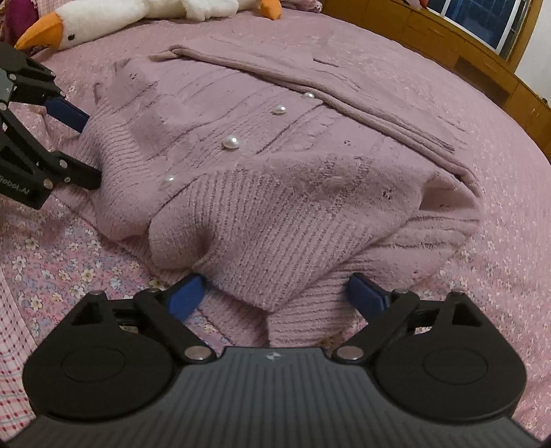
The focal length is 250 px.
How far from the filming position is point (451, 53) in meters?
1.53

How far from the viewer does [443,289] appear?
0.16 m

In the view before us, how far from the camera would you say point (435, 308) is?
7.4cm

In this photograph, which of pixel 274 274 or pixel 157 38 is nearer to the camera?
pixel 274 274

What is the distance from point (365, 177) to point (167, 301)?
0.453ft

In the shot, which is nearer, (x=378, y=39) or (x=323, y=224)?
(x=323, y=224)

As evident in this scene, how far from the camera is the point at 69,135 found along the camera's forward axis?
176mm

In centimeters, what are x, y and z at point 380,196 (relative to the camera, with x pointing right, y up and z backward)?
(7.1, 1.2, -16.6)

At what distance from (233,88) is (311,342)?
0.25m

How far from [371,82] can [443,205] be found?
0.745 feet

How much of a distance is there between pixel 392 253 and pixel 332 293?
0.06 meters

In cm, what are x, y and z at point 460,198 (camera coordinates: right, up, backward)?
(17.5, 1.5, -19.7)

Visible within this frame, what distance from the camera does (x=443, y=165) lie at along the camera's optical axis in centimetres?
24.9

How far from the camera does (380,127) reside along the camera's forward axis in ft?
0.86

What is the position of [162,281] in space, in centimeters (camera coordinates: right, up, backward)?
(-6.7, -3.9, -13.9)

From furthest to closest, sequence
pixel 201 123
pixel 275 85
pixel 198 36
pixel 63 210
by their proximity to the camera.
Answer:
1. pixel 198 36
2. pixel 275 85
3. pixel 201 123
4. pixel 63 210

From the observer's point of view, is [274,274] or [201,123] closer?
[274,274]

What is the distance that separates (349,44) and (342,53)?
15.9cm

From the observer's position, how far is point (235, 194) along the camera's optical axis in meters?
0.14

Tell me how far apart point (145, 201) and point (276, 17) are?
2.761ft

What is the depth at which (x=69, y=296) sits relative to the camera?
0.367 feet

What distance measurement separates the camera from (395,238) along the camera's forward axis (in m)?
0.17

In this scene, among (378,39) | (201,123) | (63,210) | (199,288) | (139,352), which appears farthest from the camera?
(378,39)
